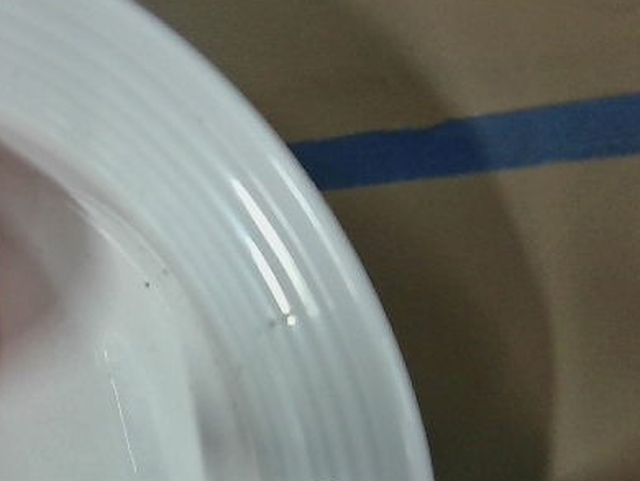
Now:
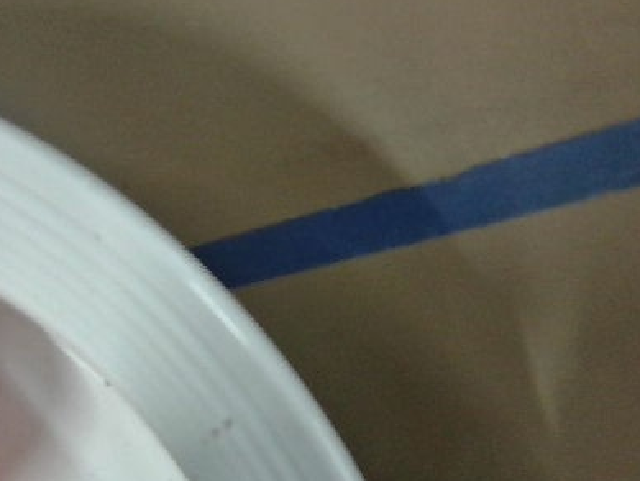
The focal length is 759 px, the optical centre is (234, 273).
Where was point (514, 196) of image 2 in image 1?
[478, 151]
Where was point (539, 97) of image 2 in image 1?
[516, 64]
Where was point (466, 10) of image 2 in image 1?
out of view
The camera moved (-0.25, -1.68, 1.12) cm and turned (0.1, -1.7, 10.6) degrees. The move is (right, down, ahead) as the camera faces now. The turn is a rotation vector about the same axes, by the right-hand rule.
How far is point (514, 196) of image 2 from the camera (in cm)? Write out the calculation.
Match in image 1: (478, 151)
Lens distortion: small
With the camera's turn undone = (478, 151) rotated by (-0.1, 1.7, -10.6) degrees = (476, 106)
Shift in y = 106 − 196 = -90 px
Pixels from centre = 106 − 273 = -167 px
Depth = (focal length × move down − pixels from centre × move ahead) ÷ shift = (759 × (-1.68) − (-167) × 1.12) ÷ (-90) = (-1275.12 − (-187.04)) ÷ (-90) = -1088.08 ÷ (-90) = 12.1 cm
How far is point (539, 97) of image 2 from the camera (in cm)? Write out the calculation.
Match in image 1: (516, 64)
Lens distortion: small
With the camera's turn undone = (516, 64) rotated by (-0.1, 1.7, -10.6) degrees = (498, 12)
Shift in y = 12 − 97 = -85 px
Pixels from centre = 12 − 273 = -261 px
Depth = (focal length × move down − pixels from centre × move ahead) ÷ shift = (759 × (-1.68) − (-261) × 1.12) ÷ (-85) = (-1275.12 − (-292.32)) ÷ (-85) = -982.8 ÷ (-85) = 11.6 cm
